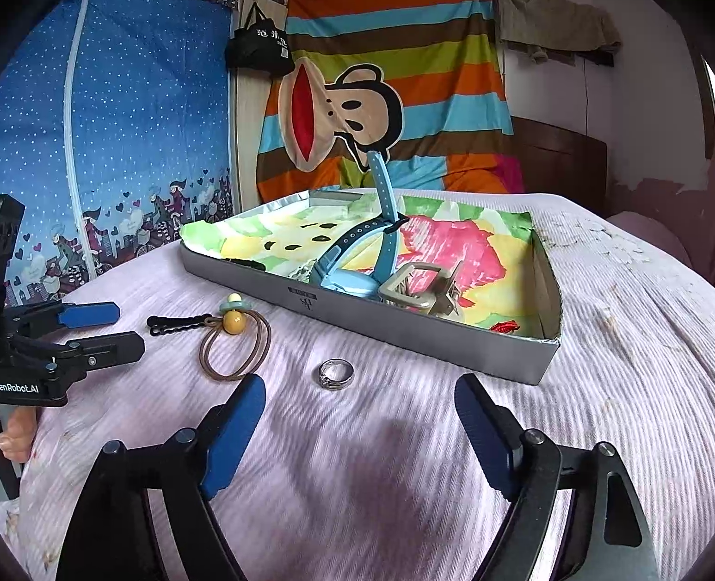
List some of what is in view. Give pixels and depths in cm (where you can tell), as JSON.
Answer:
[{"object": "bed", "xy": [609, 360]}, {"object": "tray", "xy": [401, 333], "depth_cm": 16.5}]

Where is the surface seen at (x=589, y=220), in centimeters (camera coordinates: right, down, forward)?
(36.0, -11.4, 32.3)

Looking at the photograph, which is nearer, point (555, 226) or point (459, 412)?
point (459, 412)

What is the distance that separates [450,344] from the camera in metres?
0.153

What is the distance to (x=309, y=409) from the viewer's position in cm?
14.1

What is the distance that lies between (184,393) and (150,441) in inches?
1.65

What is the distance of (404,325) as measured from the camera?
6.36 inches

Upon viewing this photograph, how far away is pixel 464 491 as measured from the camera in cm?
9.0

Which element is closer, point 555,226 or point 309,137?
point 555,226

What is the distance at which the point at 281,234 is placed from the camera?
0.353 meters

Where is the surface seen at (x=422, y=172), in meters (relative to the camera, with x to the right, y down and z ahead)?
(0.292, -0.532, 1.177)

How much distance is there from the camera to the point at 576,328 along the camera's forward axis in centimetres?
16.7

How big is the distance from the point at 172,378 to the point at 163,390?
0.012 meters

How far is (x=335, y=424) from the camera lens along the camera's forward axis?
13.0 centimetres

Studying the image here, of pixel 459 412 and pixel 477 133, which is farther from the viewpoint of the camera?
pixel 477 133

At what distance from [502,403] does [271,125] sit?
1556 mm

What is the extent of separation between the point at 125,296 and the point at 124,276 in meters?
0.036

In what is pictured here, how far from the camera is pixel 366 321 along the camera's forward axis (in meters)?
0.174
